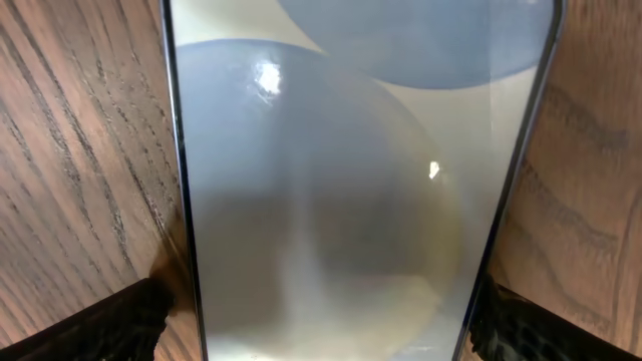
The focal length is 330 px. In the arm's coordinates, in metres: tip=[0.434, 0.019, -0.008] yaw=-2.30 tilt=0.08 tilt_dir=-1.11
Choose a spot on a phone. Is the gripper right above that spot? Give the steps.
Phone: at (355, 103)
Going straight down, the gripper lands at: (318, 296)
Offset right in the image ≈ 0.008 m
Offset up in the image ≈ 0.055 m
Image right, in the arm's axes = (cos(yaw), sin(yaw)) = (cos(-2.30), sin(-2.30)) = (-0.666, -0.746)
Image up, in the arm's axes = (-sin(yaw), cos(yaw)) = (0.746, -0.666)
Move = offset right × image right + offset up × image up = 0.008 × (-0.666, -0.746) + 0.055 × (0.746, -0.666) = (0.036, -0.043) m
New position = tip + move = (0.434, 0.019) + (0.036, -0.043) = (0.470, -0.024) m
Length of the move = √(0.036² + (-0.043)²) = 0.056 m
Lined up (within 0.02 m)? 0.056 ≥ 0.02, so no
